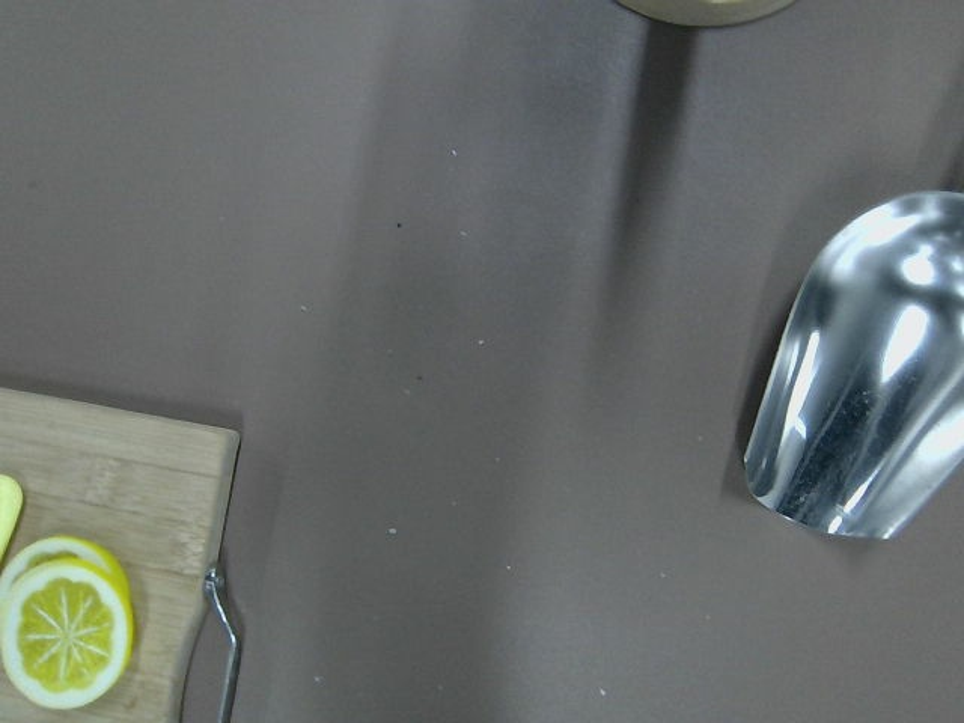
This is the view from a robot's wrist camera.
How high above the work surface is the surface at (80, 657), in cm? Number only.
3.2
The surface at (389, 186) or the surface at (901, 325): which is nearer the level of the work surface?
surface at (389, 186)
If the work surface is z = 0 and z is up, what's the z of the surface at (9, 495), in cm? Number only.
1.8
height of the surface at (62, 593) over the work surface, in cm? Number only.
3.1
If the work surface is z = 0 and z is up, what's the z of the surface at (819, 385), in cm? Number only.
2.5
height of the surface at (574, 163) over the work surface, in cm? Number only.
0.0
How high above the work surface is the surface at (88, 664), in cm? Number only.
3.2
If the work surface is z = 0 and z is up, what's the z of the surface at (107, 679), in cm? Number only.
3.2
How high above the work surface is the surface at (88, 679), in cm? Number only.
3.2
